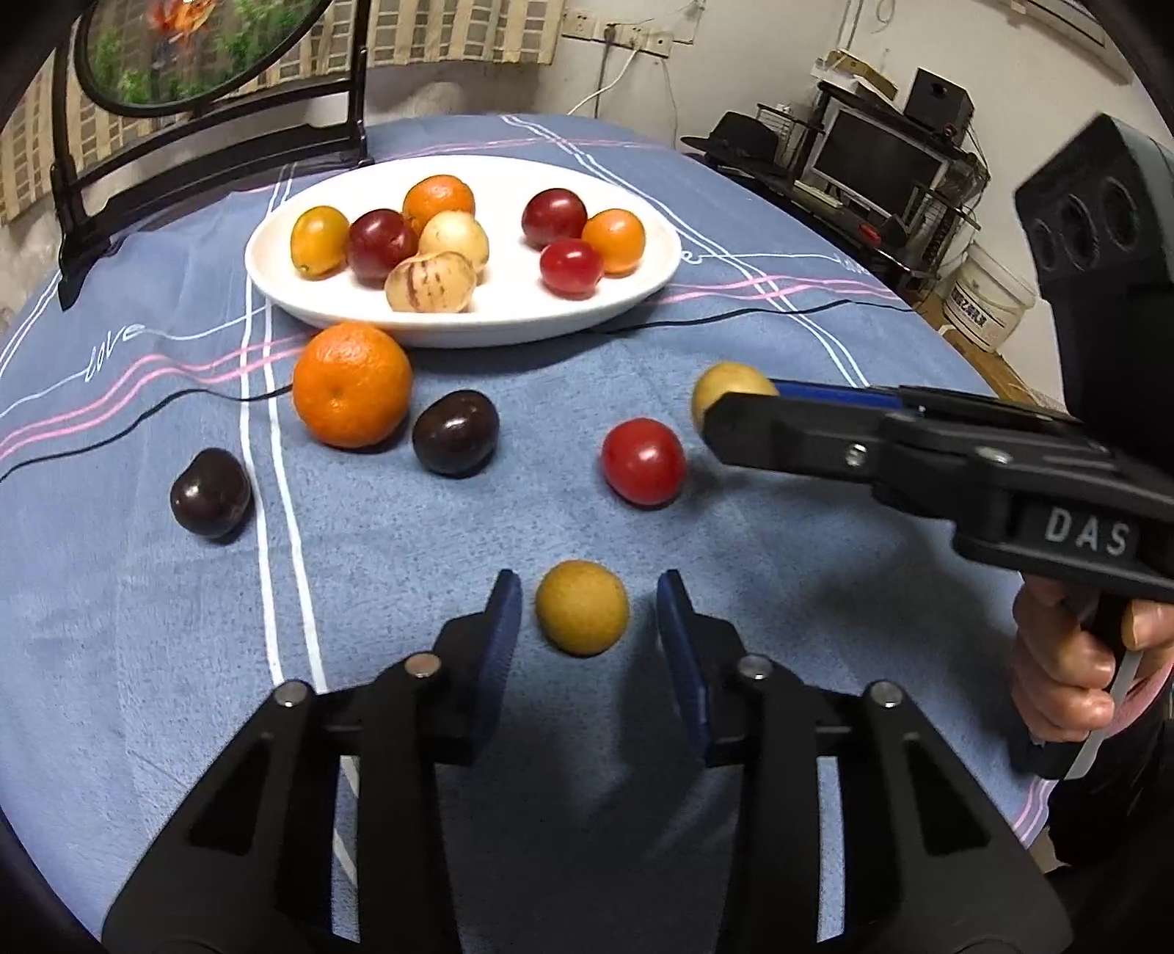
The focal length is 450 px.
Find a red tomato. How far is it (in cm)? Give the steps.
Position in the image: (642, 459)
Edges: (624, 422), (664, 503)
Size in the image = √((664 − 624)² + (503 − 422)²) = 90 px
Actual size ≈ 3.0 cm
Depth = focal length × actual size ÷ size in the image = 450 × 3.0 ÷ 90 = 15.0 cm
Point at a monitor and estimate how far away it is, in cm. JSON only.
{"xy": [862, 157], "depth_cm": 98.1}
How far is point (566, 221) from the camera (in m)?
0.23
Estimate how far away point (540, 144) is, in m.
0.41
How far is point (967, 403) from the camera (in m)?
0.10
